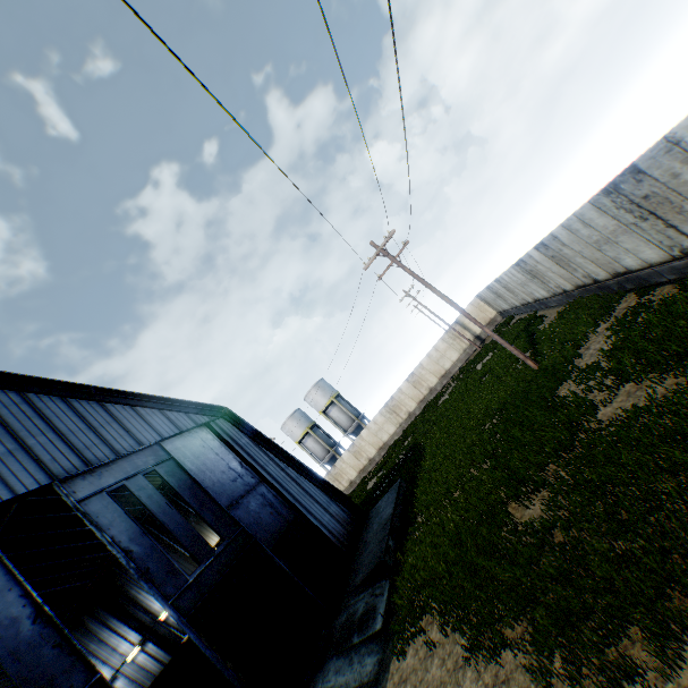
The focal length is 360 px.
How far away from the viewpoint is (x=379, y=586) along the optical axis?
13.7 m

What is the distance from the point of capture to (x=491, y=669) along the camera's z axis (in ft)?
22.2

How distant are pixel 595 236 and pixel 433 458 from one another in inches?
527

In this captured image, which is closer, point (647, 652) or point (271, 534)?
point (647, 652)

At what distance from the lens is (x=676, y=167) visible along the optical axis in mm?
7844

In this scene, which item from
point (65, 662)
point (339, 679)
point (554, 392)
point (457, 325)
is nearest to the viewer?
point (65, 662)

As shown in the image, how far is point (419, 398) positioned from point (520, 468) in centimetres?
3100

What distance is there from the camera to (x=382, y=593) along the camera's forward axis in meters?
13.1

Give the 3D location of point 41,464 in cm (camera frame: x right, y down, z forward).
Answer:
(-1036, 413, 1230)

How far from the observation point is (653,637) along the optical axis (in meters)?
4.65

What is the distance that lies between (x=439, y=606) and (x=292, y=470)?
13746 mm

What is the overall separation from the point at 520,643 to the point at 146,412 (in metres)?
17.4

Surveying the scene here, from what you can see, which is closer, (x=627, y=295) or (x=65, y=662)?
(x=65, y=662)

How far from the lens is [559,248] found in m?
15.1

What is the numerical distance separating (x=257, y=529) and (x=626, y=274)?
59.1 ft

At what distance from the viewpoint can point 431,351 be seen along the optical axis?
4054 cm

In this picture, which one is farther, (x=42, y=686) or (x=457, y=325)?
(x=457, y=325)

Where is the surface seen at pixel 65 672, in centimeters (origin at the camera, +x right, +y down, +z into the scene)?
(-656, 774, 839)

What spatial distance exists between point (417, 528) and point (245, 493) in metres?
8.34

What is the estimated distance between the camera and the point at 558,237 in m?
14.3

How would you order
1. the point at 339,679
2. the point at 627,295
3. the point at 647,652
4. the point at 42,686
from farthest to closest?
the point at 627,295 > the point at 339,679 > the point at 42,686 > the point at 647,652

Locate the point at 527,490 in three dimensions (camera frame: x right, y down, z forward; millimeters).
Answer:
(4966, 3976, 9797)

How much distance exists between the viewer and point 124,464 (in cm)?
1425
